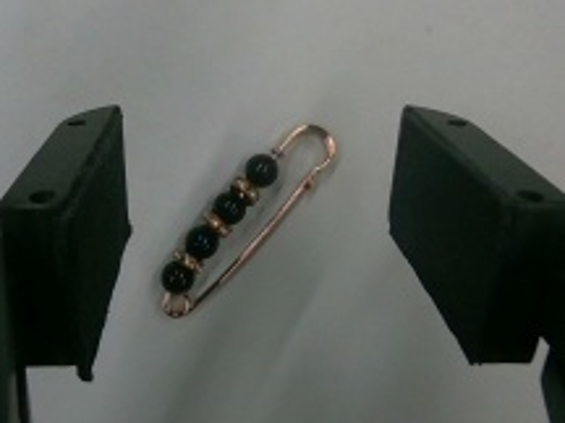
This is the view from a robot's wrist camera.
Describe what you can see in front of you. A rose-gold safety pin lies diagonally on a plain pale grey surface, between my two black gripper jaws. Four shiny black beads, with small gold-coloured spacers between them, are threaded along one side of the pin. Nothing else is lying on the surface in view.
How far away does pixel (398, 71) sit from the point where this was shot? ~13.9 cm
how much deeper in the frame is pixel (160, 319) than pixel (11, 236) ~6.2 cm
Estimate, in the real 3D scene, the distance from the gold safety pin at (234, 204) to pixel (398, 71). ~5.2 cm
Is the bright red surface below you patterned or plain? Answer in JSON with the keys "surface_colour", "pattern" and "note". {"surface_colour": "pale grey", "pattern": "plain", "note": "The surface is not bright red; it is pale grey."}
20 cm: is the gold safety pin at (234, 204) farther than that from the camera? No
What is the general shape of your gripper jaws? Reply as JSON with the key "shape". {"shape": "blocky, with flat faces and straight edges"}
